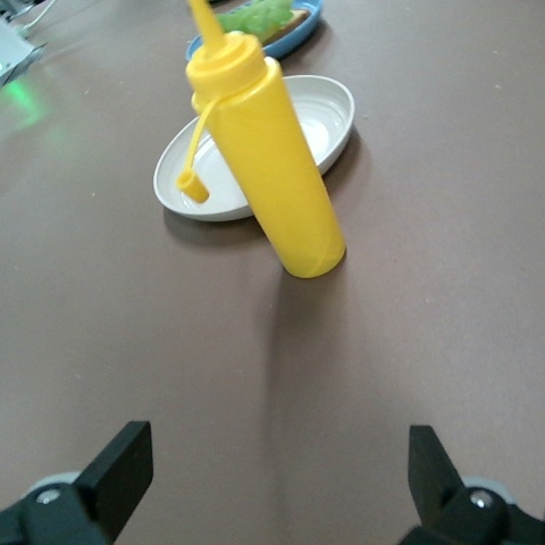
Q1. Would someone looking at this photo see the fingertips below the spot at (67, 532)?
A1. no

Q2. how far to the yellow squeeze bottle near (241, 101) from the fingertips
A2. approx 0.148 meters

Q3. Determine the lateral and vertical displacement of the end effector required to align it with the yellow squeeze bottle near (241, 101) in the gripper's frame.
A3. left 0.023 meters, up 0.135 meters

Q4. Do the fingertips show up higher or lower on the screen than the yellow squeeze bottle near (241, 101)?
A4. lower

